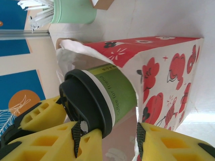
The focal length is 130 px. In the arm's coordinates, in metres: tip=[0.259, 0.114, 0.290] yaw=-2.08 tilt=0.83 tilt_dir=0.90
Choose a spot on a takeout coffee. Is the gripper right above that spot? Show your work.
Takeout coffee: pixel (117, 97)
Going straight down, the gripper lands at: (207, 66)
Error right in the picture ≈ -0.025 m
Error up in the picture ≈ 0.002 m
Picture right, in the arm's axes = (cos(yaw), sin(yaw)) = (cos(-2.08), sin(-2.08)) = (-0.487, -0.873)
Picture up, in the arm's axes = (-sin(yaw), cos(yaw)) = (0.873, -0.487)
Move = error right * picture right + error up * picture up = -0.025 * (-0.487, -0.873) + 0.002 * (0.873, -0.487) = (0.014, 0.021) m
New position = tip + move = (0.259, 0.114) + (0.014, 0.021) = (0.273, 0.135) m
Length of the move = sqrt(0.014^2 + 0.021^2) = 0.025 m
Lined up (within 0.02 m)? 0.025 >= 0.02, so no
